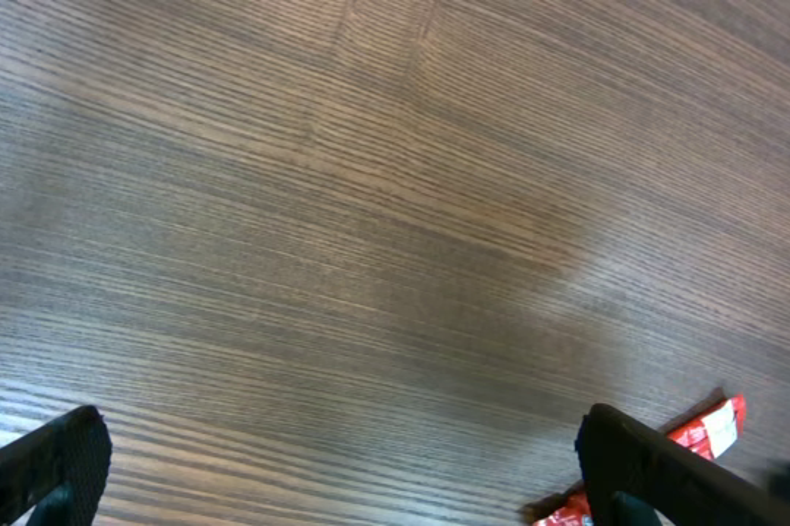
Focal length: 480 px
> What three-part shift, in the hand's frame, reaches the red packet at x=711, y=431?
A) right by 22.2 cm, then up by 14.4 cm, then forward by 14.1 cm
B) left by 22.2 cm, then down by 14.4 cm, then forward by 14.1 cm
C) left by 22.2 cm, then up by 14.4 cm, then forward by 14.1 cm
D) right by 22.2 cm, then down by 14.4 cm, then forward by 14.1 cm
D)
